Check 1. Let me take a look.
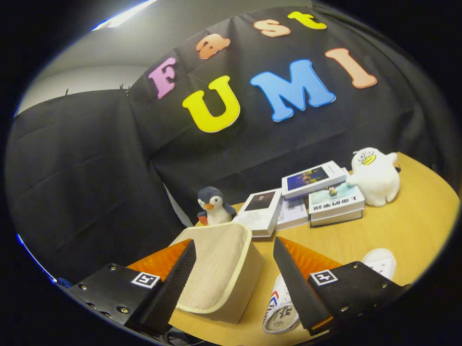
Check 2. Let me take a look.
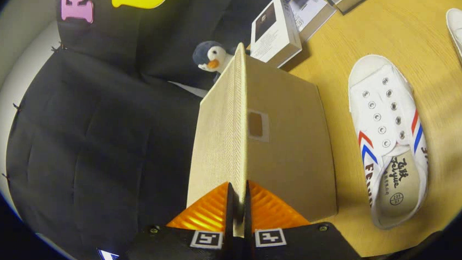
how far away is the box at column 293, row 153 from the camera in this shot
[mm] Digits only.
207
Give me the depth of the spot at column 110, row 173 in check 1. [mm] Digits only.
833
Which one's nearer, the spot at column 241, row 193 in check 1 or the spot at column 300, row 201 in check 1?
spot at column 300, row 201 in check 1
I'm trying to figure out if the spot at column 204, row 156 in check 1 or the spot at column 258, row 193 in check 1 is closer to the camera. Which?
spot at column 258, row 193 in check 1
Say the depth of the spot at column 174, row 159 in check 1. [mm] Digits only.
1095
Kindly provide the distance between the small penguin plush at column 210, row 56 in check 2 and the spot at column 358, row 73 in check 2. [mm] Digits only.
417
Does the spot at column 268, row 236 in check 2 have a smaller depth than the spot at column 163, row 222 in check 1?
yes
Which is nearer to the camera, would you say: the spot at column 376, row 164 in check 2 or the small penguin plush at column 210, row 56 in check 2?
spot at column 376, row 164 in check 2
